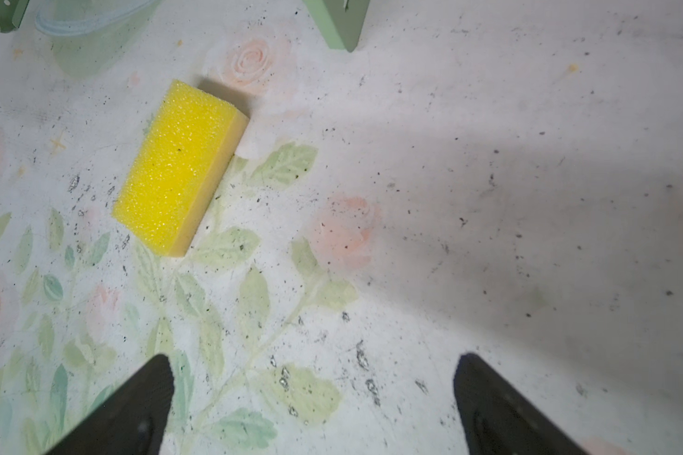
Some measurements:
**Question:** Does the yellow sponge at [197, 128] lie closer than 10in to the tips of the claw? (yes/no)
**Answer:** Yes

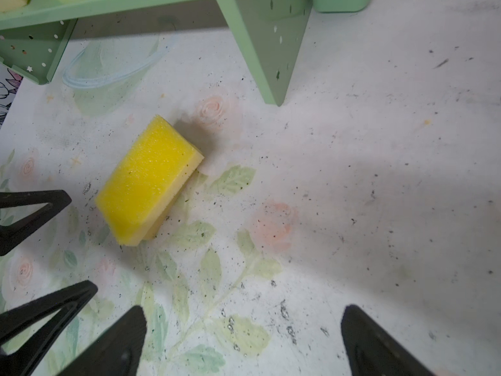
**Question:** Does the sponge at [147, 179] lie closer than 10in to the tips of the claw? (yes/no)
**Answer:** Yes

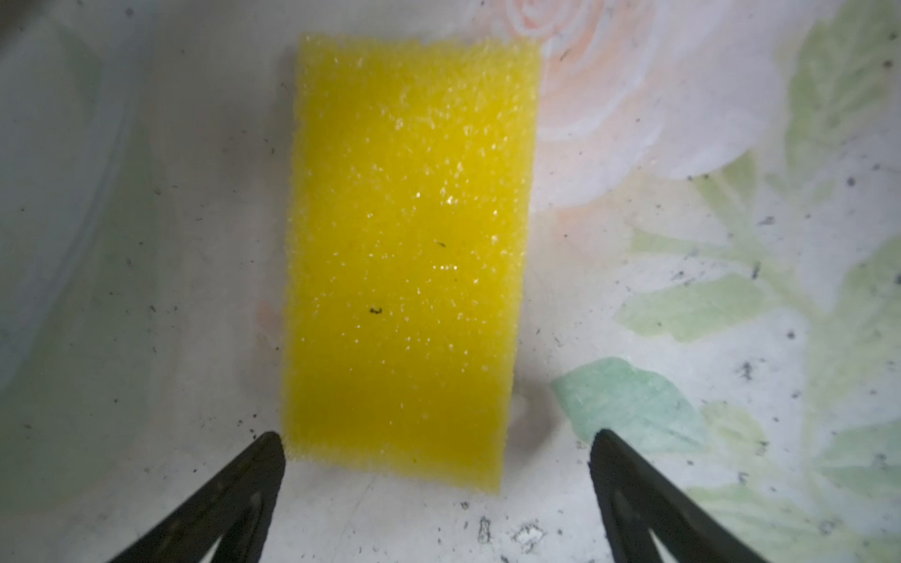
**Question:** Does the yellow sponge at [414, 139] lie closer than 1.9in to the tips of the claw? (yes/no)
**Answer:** No

